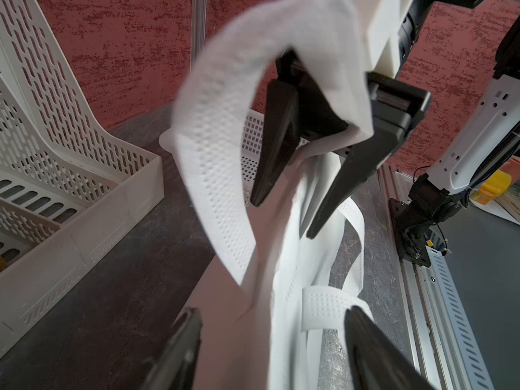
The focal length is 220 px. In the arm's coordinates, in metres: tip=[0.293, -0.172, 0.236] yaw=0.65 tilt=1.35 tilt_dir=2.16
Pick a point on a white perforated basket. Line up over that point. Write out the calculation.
White perforated basket: at (61, 186)
Where the gripper would land: (273, 317)
Offset right in the image ≈ -0.294 m
Offset up in the image ≈ 0.230 m
Image right, in the arm's axes = (cos(yaw), sin(yaw)) = (cos(0.65), sin(0.65)) = (0.796, 0.605)
Image up, in the arm's axes = (-sin(yaw), cos(yaw)) = (-0.605, 0.796)
Move = offset right · image right + offset up · image up = -0.294 · (0.796, 0.605) + 0.230 · (-0.605, 0.796) = (-0.373, 0.005) m
Target = tip + move = (0.293, -0.172) + (-0.373, 0.005) = (-0.080, -0.167) m
Distance to move = √((-0.373)² + 0.005²) = 0.373 m
Lined up already (within 0.02 m)? 0.373 ≥ 0.02, so no
